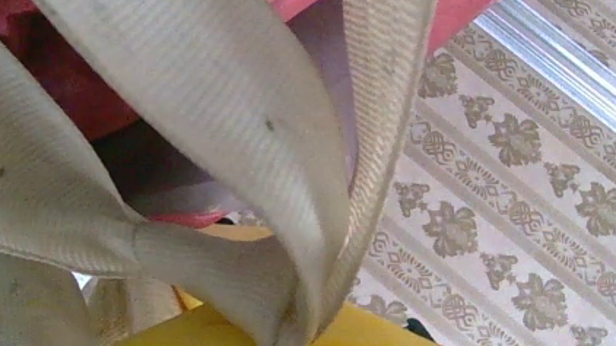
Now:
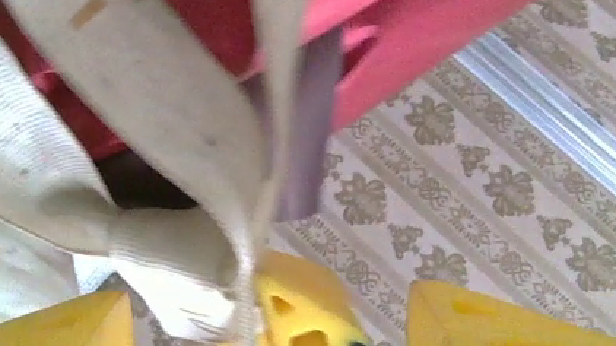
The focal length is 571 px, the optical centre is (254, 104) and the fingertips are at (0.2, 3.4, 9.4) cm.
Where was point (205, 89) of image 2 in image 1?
[255, 41]
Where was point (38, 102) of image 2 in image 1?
[5, 65]
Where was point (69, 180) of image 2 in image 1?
[64, 177]
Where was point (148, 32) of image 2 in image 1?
out of view
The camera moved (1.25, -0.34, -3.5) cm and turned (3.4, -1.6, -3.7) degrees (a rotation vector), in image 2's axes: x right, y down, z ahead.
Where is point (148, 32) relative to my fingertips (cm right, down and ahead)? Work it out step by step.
Same point in image 1: out of view, so can't triangulate
Estimated depth: about 9.8 cm
Right of the camera = (x - centre x) * depth / focal length = (148 - 254) * 9.8 / 571 = -1.8 cm
Down from the camera = (y - centre y) * depth / focal length = (32 - 104) * 9.8 / 571 = -1.2 cm
From the fingertips = (right, down, depth) - fingertips = (-1.8, -1.2, 9.8) - (0.2, 3.4, 9.4) = (-2.0, -4.6, 0.4) cm
Would the fingertips close on that exact spot? no
